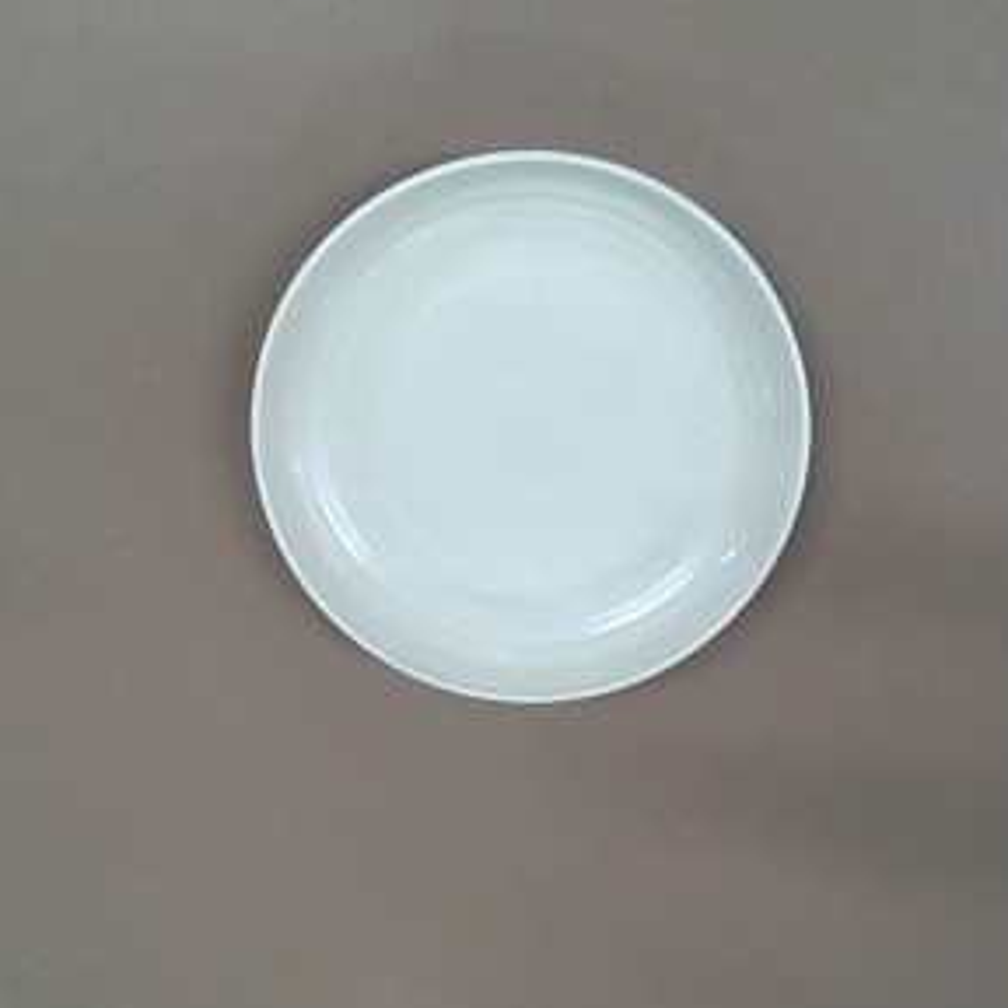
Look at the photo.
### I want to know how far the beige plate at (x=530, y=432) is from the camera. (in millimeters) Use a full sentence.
Seen from the camera, the beige plate at (x=530, y=432) lies at a depth of 501 millimeters.

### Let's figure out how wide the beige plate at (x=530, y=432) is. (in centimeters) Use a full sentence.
The width across the beige plate at (x=530, y=432) works out to 19.9 centimeters.

